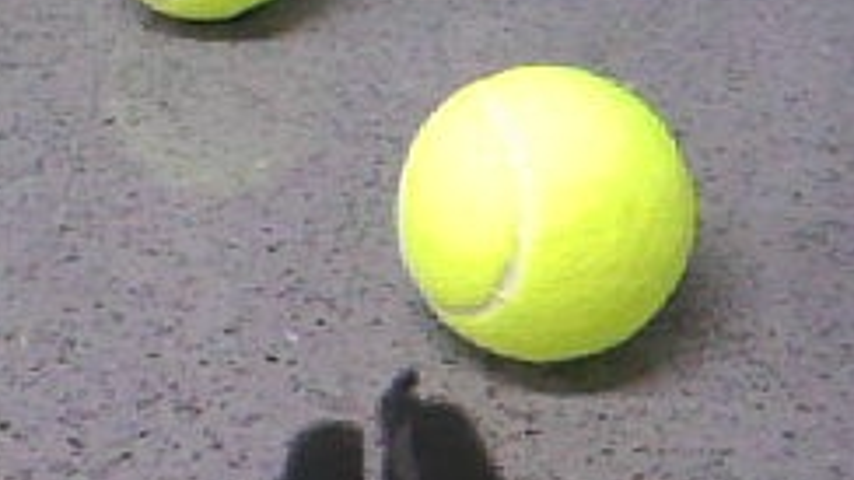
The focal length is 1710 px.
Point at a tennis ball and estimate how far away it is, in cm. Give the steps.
Location: (547, 201)
Opposite edges: (397, 215), (694, 215)
Size in the image = 694 − 397 = 297 px
Physical size ≈ 6.6 cm
Distance from the camera = focal length × physical size ÷ size in the image = 1710 × 6.6 ÷ 297 = 38.0 cm
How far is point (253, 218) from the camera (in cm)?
44.8
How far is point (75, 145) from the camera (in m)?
0.48
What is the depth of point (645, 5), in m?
0.55
